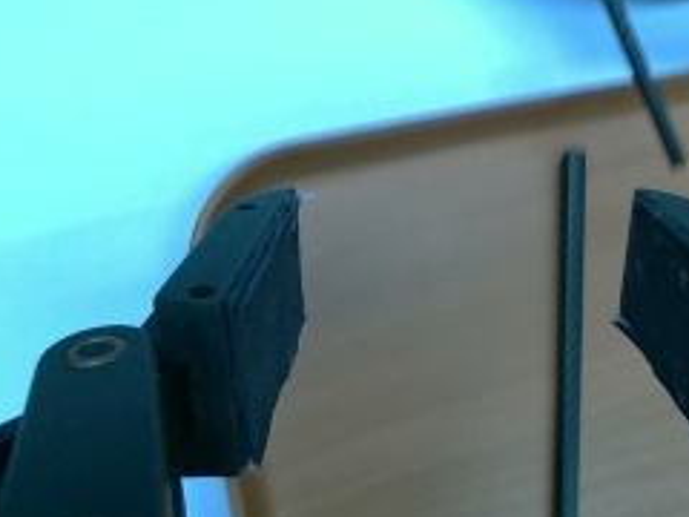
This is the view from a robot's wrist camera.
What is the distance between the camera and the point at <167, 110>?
17.7cm
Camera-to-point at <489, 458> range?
15.8cm
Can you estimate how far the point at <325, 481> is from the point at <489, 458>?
4.2cm
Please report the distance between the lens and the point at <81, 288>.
16.4cm
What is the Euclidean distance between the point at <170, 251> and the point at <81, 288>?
2.3cm
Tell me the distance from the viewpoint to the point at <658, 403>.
16.5cm
